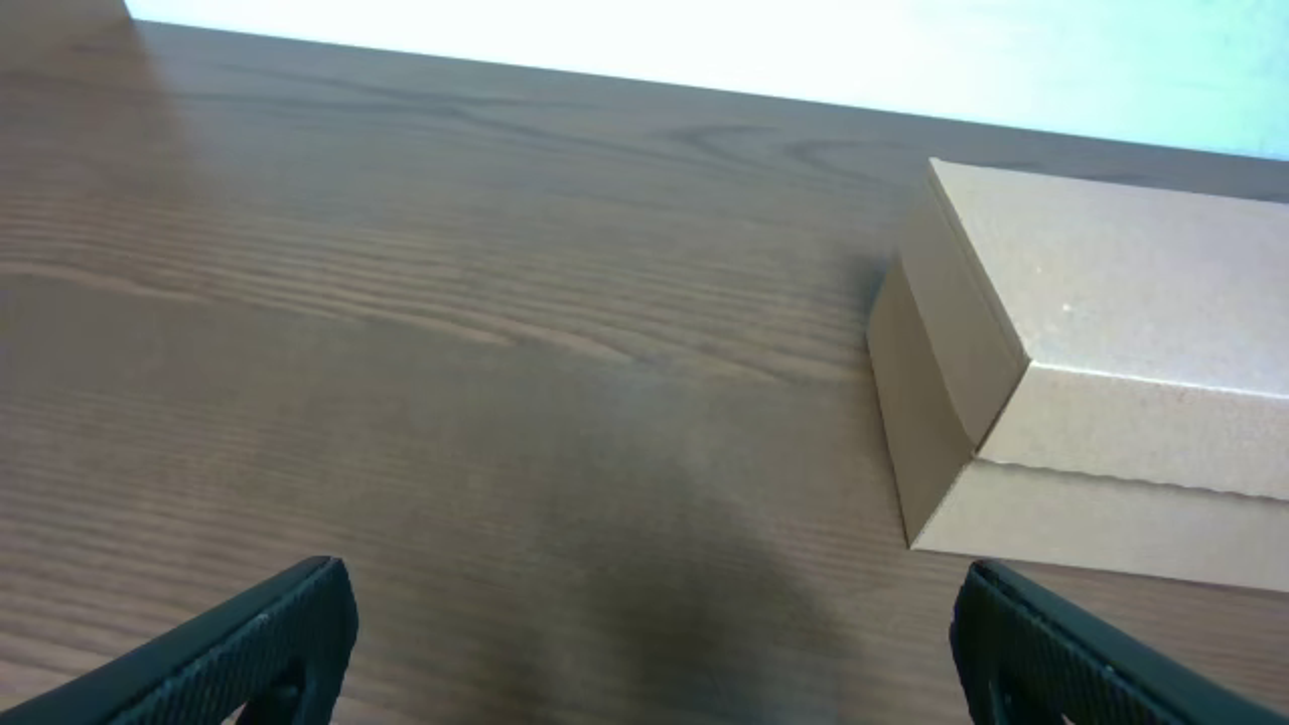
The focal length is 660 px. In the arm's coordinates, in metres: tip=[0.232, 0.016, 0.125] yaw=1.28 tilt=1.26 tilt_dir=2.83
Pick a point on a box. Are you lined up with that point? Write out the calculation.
Box: pixel (1080, 325)
Where the gripper would land if lowered vertically: below the image
Gap right in the image ≈ 0.135 m
Gap up in the image ≈ 0.107 m
Image right, in the arm's axes = (cos(yaw), sin(yaw)) = (cos(1.28), sin(1.28)) = (0.287, 0.958)
Image up, in the arm's axes = (-sin(yaw), cos(yaw)) = (-0.958, 0.287)
Move = gap right · image right + gap up · image up = 0.135 · (0.287, 0.958) + 0.107 · (-0.958, 0.287) = (-0.064, 0.160) m
New position = tip + move = (0.232, 0.016) + (-0.064, 0.160) = (0.168, 0.176) m
Distance to move = √((-0.064)² + 0.160²) = 0.172 m
Lined up (within 0.02 m)? 0.172 ≥ 0.02, so no
